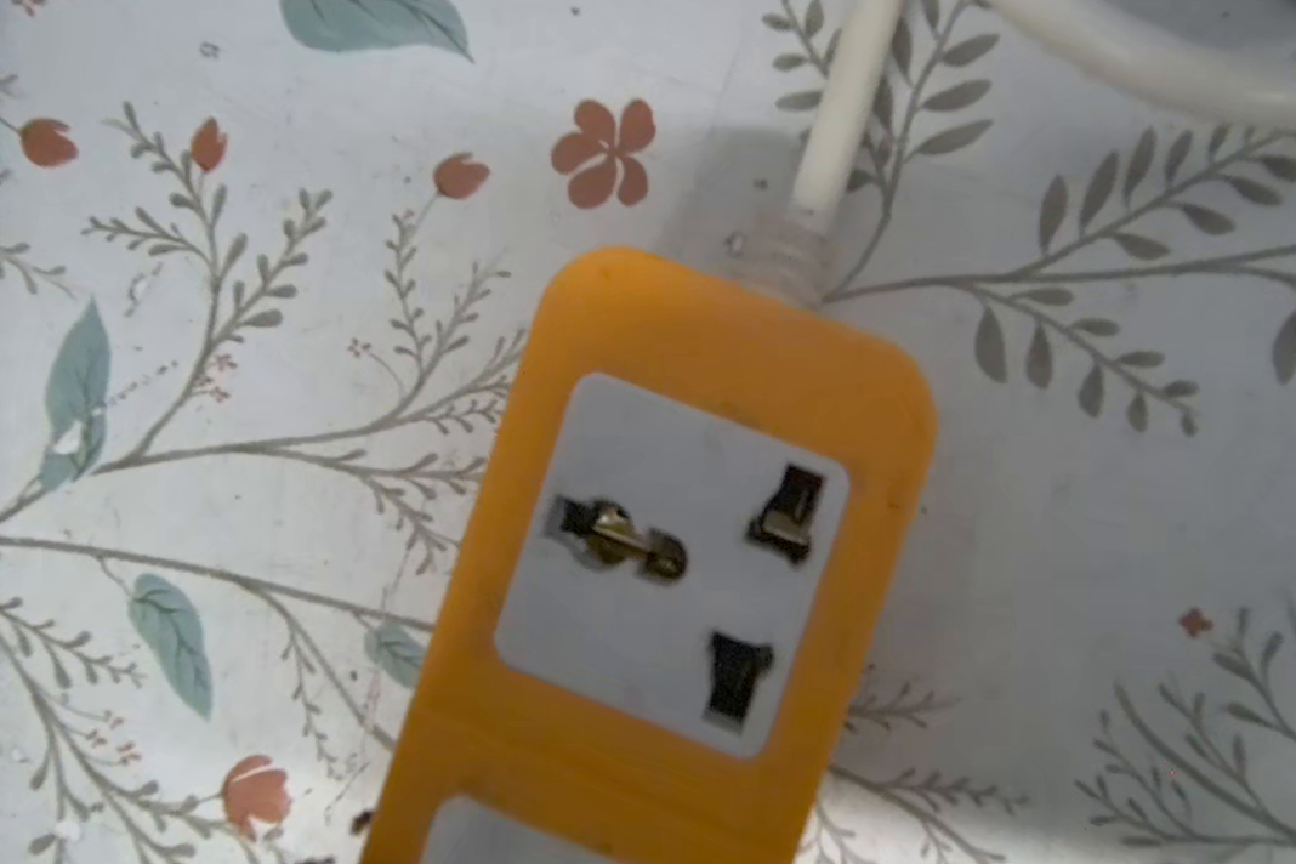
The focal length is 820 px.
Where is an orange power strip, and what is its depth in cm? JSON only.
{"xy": [604, 780], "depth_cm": 9.6}
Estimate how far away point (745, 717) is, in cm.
9.5
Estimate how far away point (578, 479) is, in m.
0.097
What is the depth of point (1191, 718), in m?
0.120
